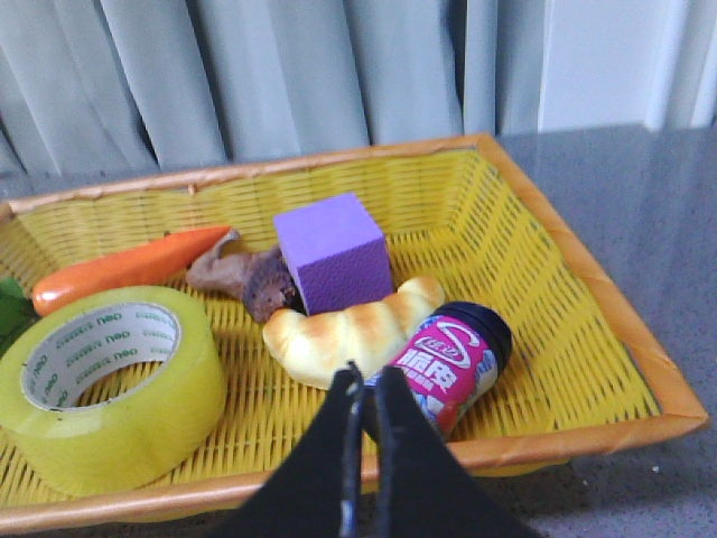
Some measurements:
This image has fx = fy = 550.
closer one? the surface at (315, 50) / the surface at (323, 455)
Answer: The surface at (323, 455).
Which one is deeper in the image, the surface at (14, 233) or the surface at (400, 343)?
Answer: The surface at (14, 233).
farther from camera: the surface at (1, 406) than the surface at (91, 374)? Answer yes or no.
Answer: No.
How far into the scene is the surface at (98, 297), counting from the camera, in cm?
Answer: Approximately 33.5 cm.
What distance is there between the surface at (98, 297) and the surface at (400, 343), in cm?
Answer: Approximately 18.6 cm.
Can you measure the surface at (91, 374) to the surface at (323, 455), in cm?
Answer: Approximately 30.9 cm.
